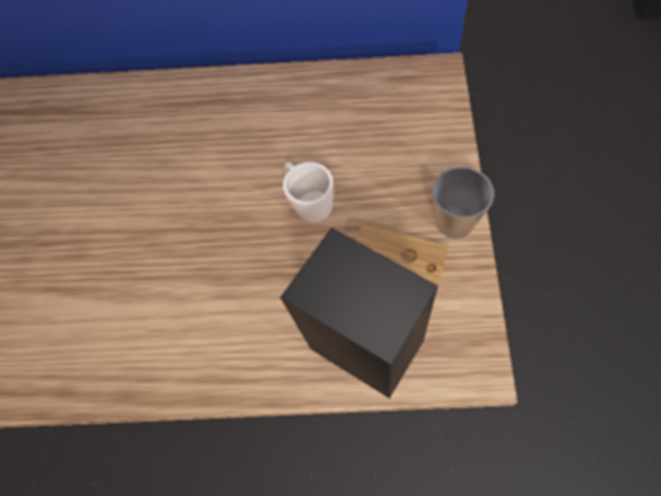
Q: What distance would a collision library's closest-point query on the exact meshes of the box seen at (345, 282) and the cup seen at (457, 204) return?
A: 154 mm
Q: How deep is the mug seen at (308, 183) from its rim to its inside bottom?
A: 63 mm
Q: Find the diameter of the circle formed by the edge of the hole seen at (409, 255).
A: 25 mm
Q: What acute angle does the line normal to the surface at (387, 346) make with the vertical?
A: 1 degree
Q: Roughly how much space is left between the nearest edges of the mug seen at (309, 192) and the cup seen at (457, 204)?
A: 152 mm
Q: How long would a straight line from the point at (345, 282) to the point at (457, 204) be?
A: 344 mm
